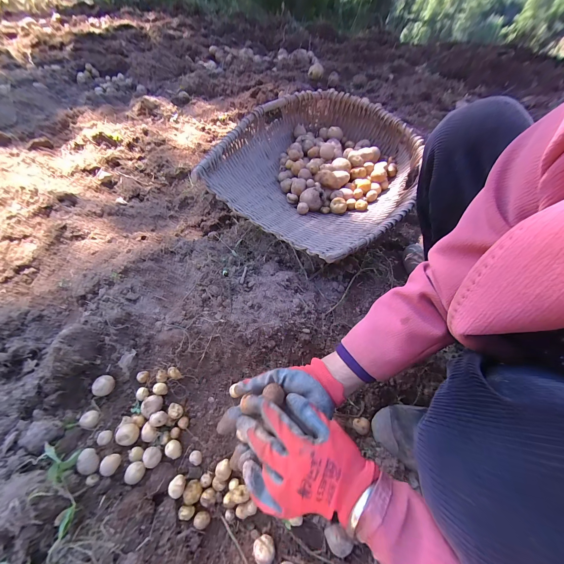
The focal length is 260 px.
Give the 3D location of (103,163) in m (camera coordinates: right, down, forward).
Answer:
(-0.579, -0.383, 0.827)

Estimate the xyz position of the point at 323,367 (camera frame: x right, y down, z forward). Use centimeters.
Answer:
(5.6, 11.6, 34.6)

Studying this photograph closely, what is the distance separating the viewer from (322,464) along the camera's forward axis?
250 mm

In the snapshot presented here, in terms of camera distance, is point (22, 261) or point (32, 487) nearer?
point (32, 487)

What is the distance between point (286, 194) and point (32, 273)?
0.65 m

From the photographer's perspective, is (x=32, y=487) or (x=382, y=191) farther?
(x=382, y=191)

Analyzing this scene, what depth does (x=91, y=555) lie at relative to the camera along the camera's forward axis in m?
0.30

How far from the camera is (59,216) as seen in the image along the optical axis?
66.2 centimetres

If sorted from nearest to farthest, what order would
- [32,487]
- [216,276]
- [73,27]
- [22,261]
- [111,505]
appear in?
[32,487], [111,505], [216,276], [22,261], [73,27]

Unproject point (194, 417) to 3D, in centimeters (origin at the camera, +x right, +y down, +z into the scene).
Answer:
(-14.8, 22.9, 43.0)

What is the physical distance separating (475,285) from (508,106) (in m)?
0.29

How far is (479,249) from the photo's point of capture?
22.7cm

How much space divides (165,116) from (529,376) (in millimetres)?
1293

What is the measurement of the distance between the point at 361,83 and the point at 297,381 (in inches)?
67.31

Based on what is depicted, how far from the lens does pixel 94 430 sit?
40.9cm

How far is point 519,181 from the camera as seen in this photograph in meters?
0.20

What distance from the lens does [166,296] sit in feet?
1.78

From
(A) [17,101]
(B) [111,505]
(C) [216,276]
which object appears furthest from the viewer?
(A) [17,101]

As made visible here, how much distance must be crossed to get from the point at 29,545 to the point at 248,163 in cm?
75.5

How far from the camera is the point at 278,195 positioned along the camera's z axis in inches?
27.23

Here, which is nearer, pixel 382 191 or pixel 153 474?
pixel 153 474

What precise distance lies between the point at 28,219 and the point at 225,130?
0.72 m

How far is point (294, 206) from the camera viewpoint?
672 millimetres
